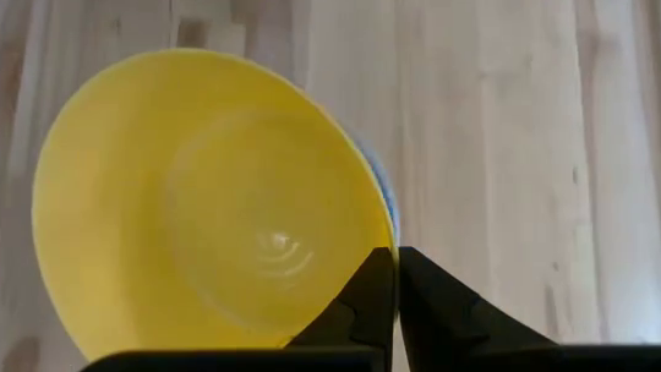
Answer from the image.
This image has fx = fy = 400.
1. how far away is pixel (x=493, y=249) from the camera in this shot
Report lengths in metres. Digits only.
0.285
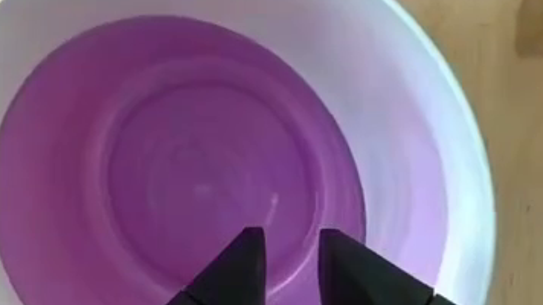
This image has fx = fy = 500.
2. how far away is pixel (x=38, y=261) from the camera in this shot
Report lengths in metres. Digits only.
0.169
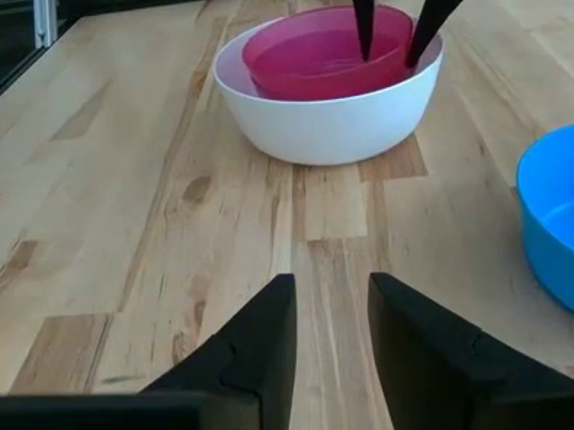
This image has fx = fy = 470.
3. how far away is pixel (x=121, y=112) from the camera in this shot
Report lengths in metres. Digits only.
0.439
